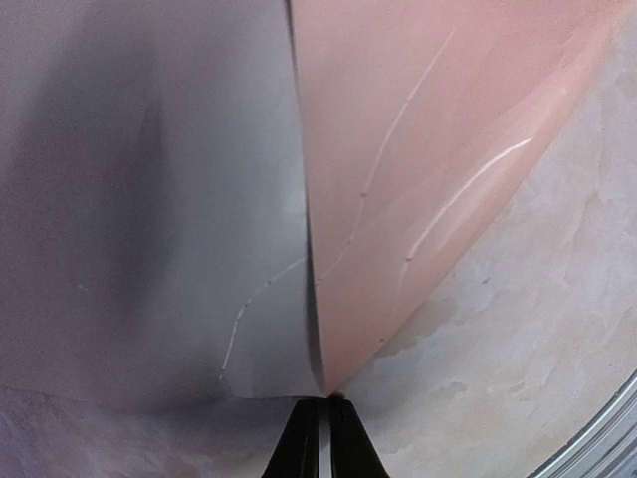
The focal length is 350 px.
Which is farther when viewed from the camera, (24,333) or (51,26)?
(24,333)

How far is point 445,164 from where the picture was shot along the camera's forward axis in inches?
2.91

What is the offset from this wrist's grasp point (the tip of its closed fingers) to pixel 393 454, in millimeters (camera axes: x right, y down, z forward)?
(24, 22, 8)

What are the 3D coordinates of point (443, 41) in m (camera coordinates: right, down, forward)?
(0.027, -0.044, 0.066)

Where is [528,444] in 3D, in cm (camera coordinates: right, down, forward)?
(8.2, 8.1, 10.5)

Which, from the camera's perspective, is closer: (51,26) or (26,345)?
(51,26)

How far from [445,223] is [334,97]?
0.038 m

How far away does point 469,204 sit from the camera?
7.7 centimetres

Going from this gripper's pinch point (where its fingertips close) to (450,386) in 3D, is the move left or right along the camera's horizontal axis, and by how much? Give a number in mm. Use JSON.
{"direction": "right", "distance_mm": 38}

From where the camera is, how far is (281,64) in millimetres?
67

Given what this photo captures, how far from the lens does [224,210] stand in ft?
0.252

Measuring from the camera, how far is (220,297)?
0.083 m

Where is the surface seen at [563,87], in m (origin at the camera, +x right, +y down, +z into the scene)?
(0.062, -0.038, 0.068)

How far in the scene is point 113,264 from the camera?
0.263 feet

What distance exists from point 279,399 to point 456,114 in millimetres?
88

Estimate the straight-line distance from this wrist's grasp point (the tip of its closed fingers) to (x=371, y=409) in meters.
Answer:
0.014

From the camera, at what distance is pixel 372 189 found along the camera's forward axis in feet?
0.248

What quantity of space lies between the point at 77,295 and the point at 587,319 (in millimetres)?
156

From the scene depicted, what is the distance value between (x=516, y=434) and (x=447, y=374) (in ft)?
0.165

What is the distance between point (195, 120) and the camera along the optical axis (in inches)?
2.78

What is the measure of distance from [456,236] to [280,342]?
0.051 metres

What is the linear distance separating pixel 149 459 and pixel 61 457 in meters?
0.058

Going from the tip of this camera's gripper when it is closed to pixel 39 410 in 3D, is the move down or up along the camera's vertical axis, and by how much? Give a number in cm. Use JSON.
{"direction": "down", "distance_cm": 1.9}

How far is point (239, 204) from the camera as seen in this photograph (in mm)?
76
